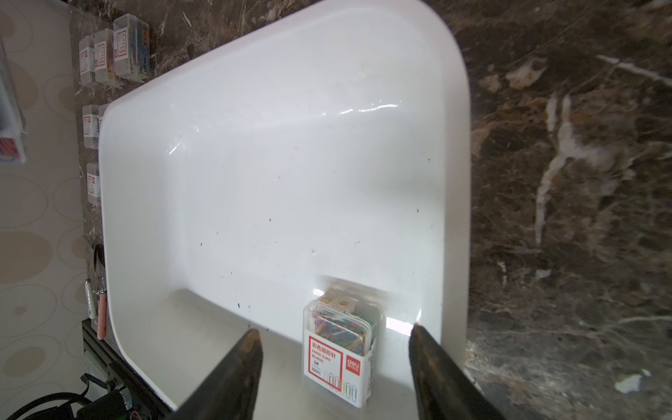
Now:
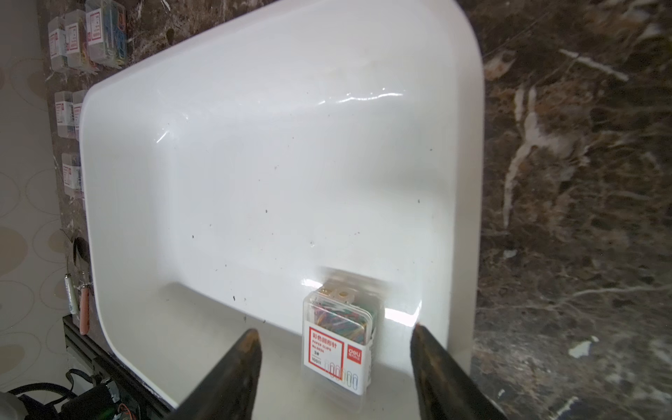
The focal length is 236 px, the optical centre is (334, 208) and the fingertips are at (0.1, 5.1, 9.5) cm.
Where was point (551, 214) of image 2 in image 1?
[591, 231]
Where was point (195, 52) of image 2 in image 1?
[212, 65]
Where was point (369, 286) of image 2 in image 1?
[369, 295]
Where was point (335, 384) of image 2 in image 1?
[335, 395]
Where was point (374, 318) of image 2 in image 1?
[374, 329]
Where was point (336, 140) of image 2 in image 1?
[340, 150]
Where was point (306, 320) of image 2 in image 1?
[306, 329]
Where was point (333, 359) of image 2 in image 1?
[332, 370]
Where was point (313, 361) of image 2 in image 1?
[312, 371]
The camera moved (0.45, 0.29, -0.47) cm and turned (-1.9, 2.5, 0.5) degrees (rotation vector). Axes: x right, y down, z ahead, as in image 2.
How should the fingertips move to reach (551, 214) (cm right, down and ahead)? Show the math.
Match in image 1: (591, 231)
Lens distortion: small
Corrected for the turn = (591, 231) rotated by (1.9, -2.5, -0.5) degrees = (569, 220)
Shift in x = 569 - 551 = 18 px
Pixels from centre = 569 - 334 = 235 px
Depth = (focal length × move right - pixels from centre × move ahead) / shift = (236 × 0.45 - 235 × (-0.47)) / 18 = (106.2 - (-110.45)) / 18 = 216.65 / 18 = 12.0 cm
Right of the camera = (x - centre x) × depth / focal length = (551 - 334) × 12.0 / 236 = 11.0 cm
Down from the camera = (y - centre y) × depth / focal length = (214 - 208) × 12.0 / 236 = 0.3 cm
Offset = (right, down, depth) - fingertips = (11.0, 0.3, 12.0) - (0.1, 5.1, 9.5) = (10.9, -4.8, 2.5) cm
Would closing now pinch that exact spot? no
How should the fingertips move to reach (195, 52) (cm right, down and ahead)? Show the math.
Match in image 1: (212, 65)
Lens distortion: small
Corrected for the turn = (212, 65) rotated by (1.9, -2.5, -0.5) degrees = (194, 52)
Shift in x = 194 - 195 = -1 px, too small to triangulate
Depth by eye ≈ 14.1 cm
Right of the camera ≈ -8.4 cm
Down from the camera ≈ -8.8 cm
Offset = (right, down, depth) - fingertips = (-8.4, -8.8, 14.1) - (0.1, 5.1, 9.5) = (-8.5, -13.9, 4.6) cm
Would closing now pinch that exact spot? no
